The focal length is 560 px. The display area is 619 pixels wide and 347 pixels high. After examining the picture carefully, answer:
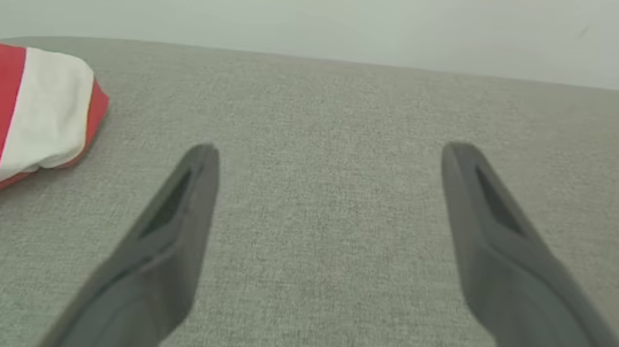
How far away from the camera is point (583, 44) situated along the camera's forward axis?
0.587m

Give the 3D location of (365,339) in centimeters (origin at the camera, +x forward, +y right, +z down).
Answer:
(22.1, 2.2, 6.5)

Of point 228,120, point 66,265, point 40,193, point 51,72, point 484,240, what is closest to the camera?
point 484,240

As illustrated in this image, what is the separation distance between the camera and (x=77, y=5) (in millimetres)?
602

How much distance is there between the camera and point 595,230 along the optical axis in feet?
0.904

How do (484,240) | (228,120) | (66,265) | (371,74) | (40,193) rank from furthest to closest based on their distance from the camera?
(371,74) > (228,120) > (40,193) > (66,265) > (484,240)

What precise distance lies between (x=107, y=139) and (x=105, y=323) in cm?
26.8

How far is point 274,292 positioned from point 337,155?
0.345 ft

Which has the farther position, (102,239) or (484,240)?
(102,239)

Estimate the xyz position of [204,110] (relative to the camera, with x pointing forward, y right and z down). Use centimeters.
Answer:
(35.4, -6.6, -4.0)

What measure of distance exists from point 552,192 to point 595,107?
0.446 ft

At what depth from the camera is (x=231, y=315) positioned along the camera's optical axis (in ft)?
0.745

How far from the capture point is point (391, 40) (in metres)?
0.601

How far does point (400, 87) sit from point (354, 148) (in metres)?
0.099

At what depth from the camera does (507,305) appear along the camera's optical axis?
0.259ft

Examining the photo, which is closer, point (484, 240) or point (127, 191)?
point (484, 240)

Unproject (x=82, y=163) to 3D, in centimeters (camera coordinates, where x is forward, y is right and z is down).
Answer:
(30.4, -12.3, -0.5)

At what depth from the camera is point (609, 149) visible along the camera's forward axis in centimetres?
34.3

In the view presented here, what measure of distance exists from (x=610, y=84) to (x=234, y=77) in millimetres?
447

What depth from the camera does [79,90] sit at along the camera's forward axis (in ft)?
1.036

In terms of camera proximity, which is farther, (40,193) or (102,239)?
(40,193)

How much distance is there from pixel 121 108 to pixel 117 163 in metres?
0.065

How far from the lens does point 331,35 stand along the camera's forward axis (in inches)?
23.66
